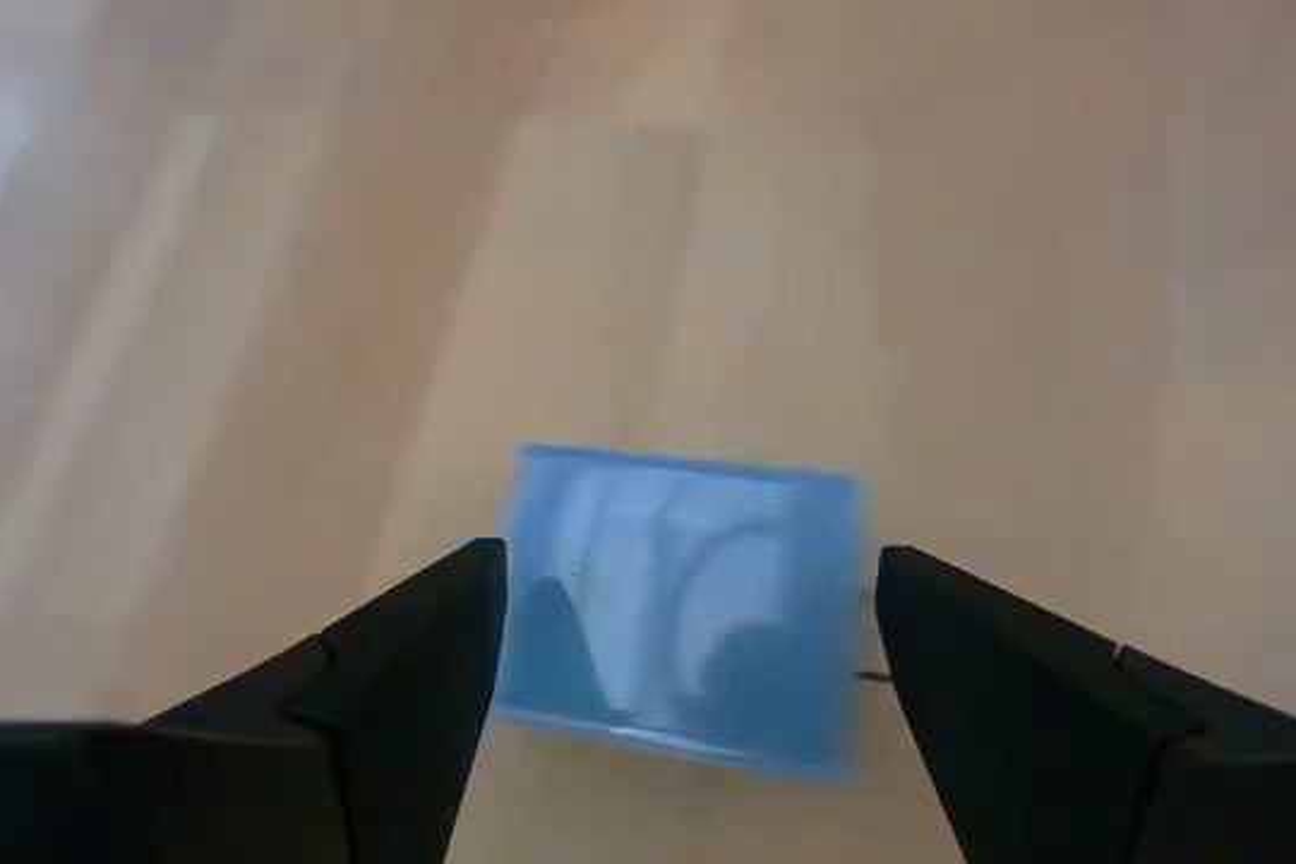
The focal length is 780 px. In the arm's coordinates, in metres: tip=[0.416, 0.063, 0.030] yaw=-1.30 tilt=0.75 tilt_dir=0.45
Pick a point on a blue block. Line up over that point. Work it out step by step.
Blue block: pixel (678, 603)
Going straight down, the gripper lands at: (691, 583)
Offset right in the image ≈ -0.002 m
Offset up in the image ≈ -0.004 m
Image right, in the arm's axes = (cos(yaw), sin(yaw)) = (cos(-1.30), sin(-1.30)) = (0.267, -0.964)
Image up, in the arm's axes = (-sin(yaw), cos(yaw)) = (0.964, 0.267)
Move = offset right × image right + offset up × image up = -0.002 × (0.267, -0.964) + (-0.004) × (0.964, 0.267) = (-0.004, 0.001) m
Goal = tip + move = (0.416, 0.063) + (-0.004, 0.001) = (0.412, 0.064) m
Distance to move = √((-0.004)² + 0.001²) = 0.004 m
Already lined up (within 0.02 m)? 0.004 < 0.02, so yes
